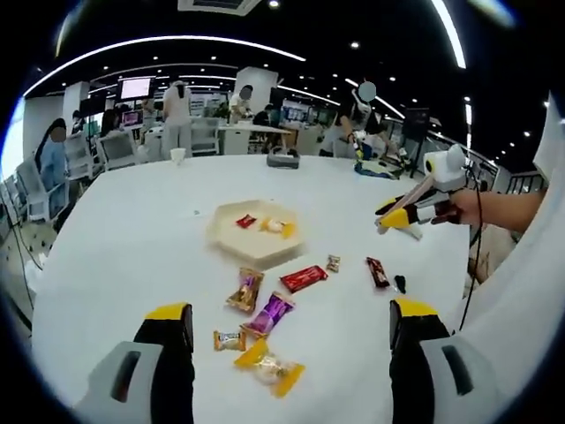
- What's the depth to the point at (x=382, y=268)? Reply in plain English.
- The range from the camera to the point at (x=382, y=268) is 1.2 ft.
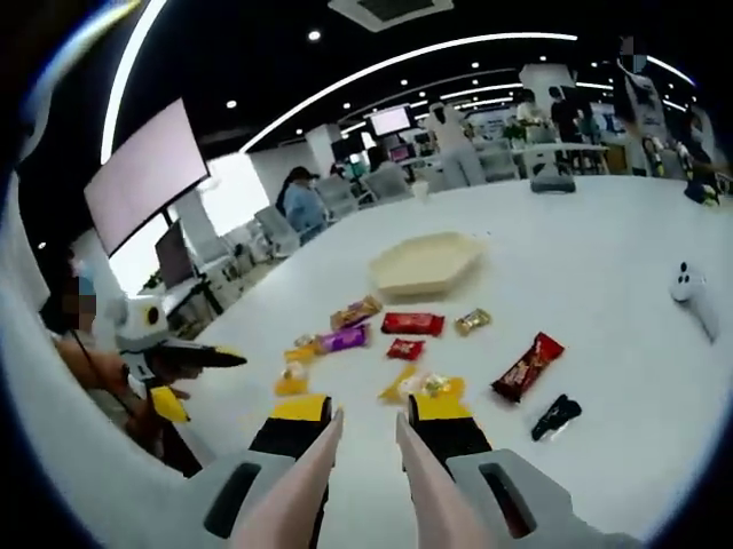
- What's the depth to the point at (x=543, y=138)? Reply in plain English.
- The range from the camera to the point at (x=543, y=138) is 7.8 ft.
